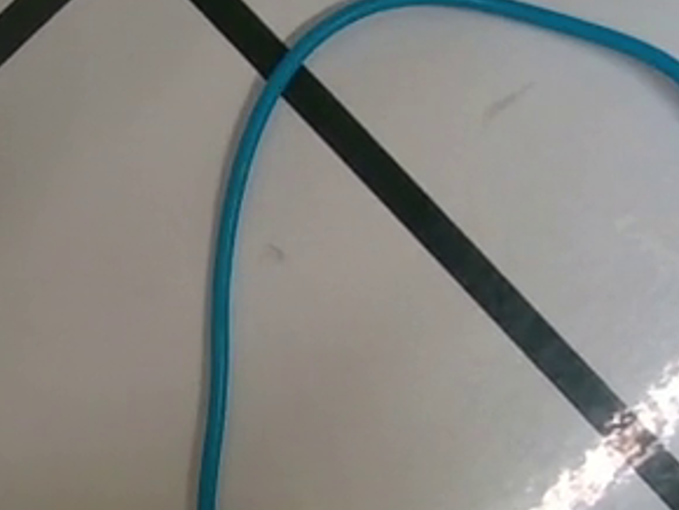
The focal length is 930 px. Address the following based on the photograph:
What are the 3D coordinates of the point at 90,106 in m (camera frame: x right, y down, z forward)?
(-0.025, -0.015, 0.092)

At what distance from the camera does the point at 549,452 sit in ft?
0.324

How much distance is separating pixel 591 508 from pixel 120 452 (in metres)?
0.049

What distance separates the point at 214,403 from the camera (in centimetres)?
9.3

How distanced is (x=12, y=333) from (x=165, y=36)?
0.112 ft

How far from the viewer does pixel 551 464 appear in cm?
9.9

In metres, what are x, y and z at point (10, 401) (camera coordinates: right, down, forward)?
(-0.033, 0.015, 0.090)

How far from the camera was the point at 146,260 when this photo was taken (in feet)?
0.304

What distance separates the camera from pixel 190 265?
0.307ft

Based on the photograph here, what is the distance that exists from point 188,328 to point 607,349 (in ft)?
0.142

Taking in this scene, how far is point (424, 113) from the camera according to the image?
9.8cm

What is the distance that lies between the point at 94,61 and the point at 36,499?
0.045 m

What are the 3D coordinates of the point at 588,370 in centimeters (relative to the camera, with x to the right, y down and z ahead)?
(2.5, 1.2, 10.0)

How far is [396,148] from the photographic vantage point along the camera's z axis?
9.7cm

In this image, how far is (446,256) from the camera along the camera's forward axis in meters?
0.098

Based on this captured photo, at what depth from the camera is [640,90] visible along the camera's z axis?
0.332 feet

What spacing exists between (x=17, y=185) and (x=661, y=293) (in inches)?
2.64
